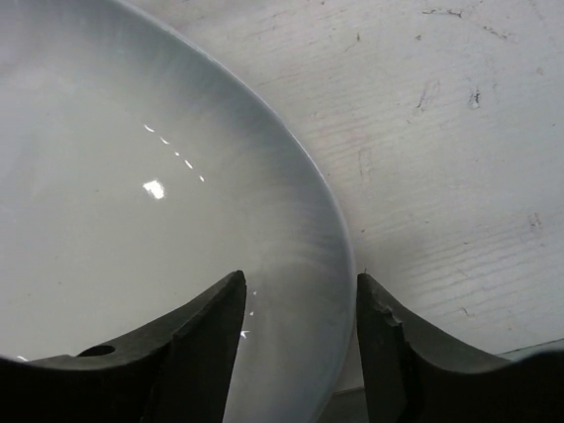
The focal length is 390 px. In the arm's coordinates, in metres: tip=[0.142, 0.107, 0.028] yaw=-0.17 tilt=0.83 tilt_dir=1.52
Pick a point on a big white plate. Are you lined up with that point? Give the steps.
Big white plate: at (152, 180)
Going straight down, the gripper lands at: (307, 276)
Offset right in the picture ≈ -0.067 m
Offset up in the picture ≈ 0.041 m
Picture right, in the arm's axes = (cos(yaw), sin(yaw)) = (cos(-0.17), sin(-0.17)) = (0.986, -0.169)
Picture up, in the arm's axes = (-sin(yaw), cos(yaw)) = (0.169, 0.986)
Move = offset right * picture right + offset up * picture up = -0.067 * (0.986, -0.169) + 0.041 * (0.169, 0.986) = (-0.059, 0.052) m
Target = tip + move = (0.142, 0.107) + (-0.059, 0.052) = (0.083, 0.159) m
Length of the move = sqrt((-0.059)^2 + 0.052^2) = 0.079 m
Lined up (within 0.02 m)? 0.079 >= 0.02, so no
